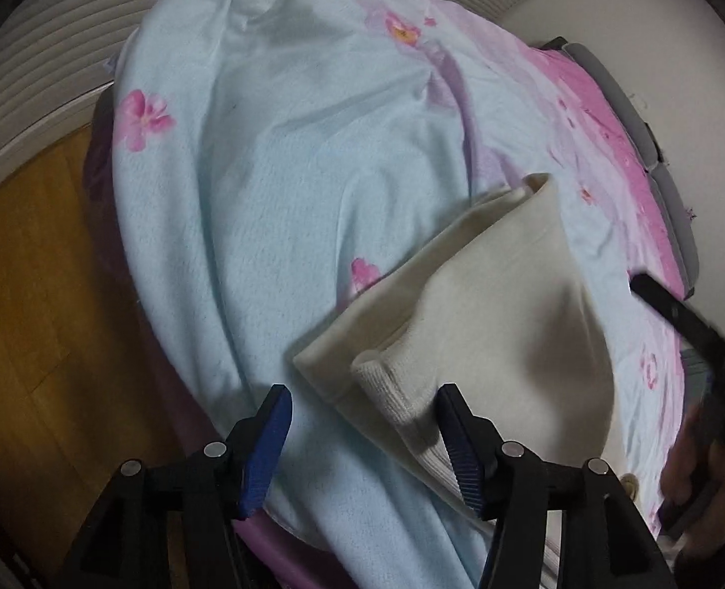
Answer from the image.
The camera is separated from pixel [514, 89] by 372 mm.
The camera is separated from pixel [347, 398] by 126 mm.
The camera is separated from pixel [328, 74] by 155 mm.
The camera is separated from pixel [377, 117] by 196 mm.
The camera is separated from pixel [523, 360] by 158 mm.
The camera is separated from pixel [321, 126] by 164 mm.
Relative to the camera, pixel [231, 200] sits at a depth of 133 mm.
